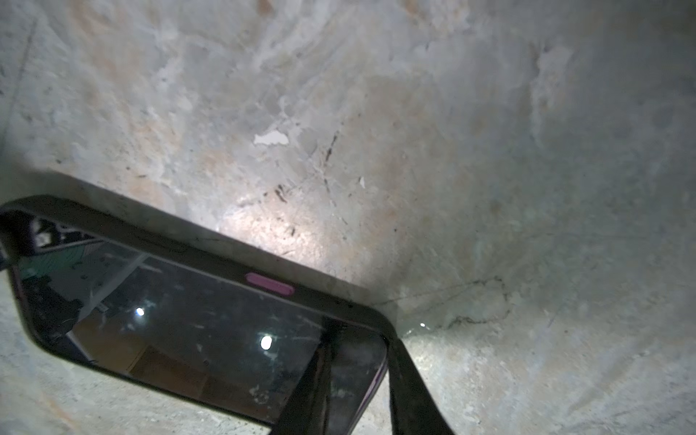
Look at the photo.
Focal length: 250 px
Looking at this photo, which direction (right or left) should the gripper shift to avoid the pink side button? right
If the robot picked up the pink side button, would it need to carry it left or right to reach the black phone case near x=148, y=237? left
